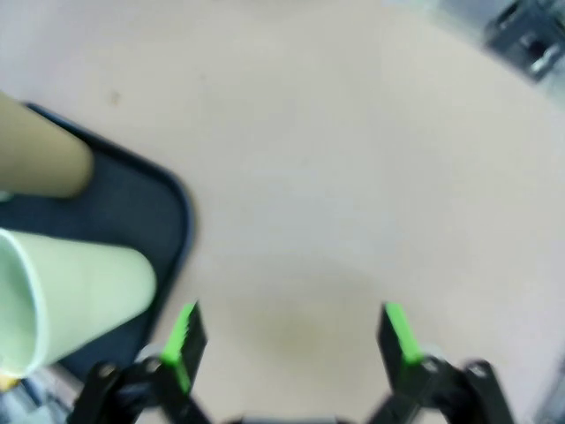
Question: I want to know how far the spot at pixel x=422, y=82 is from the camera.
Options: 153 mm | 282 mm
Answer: 282 mm

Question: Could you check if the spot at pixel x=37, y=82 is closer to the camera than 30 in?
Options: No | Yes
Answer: Yes

